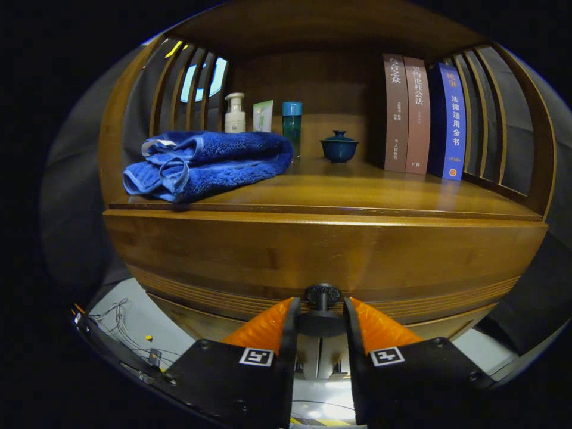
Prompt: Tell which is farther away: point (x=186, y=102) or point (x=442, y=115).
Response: point (x=186, y=102)

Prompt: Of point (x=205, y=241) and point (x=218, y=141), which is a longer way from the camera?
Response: point (x=218, y=141)

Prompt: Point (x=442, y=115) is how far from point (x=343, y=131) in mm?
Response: 185 mm

